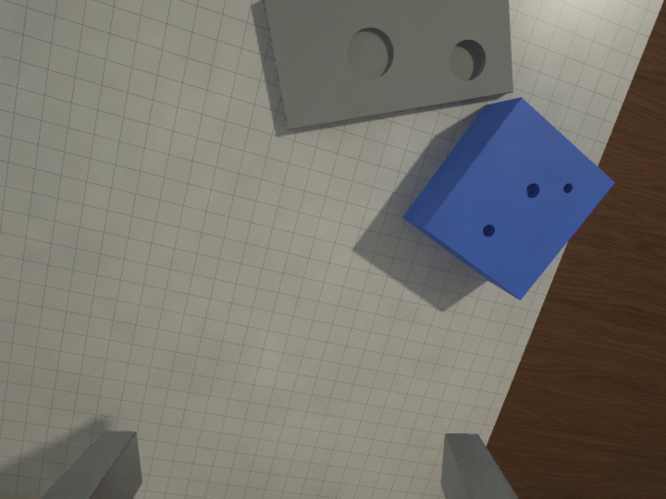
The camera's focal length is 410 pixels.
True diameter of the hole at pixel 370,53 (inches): 1.0
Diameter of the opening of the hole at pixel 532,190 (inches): 0.3
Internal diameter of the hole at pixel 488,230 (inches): 0.3
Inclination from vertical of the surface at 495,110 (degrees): 0
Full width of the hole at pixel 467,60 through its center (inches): 0.9
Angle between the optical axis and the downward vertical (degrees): 15
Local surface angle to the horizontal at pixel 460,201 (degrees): 0
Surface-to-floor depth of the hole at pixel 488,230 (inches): 0.2
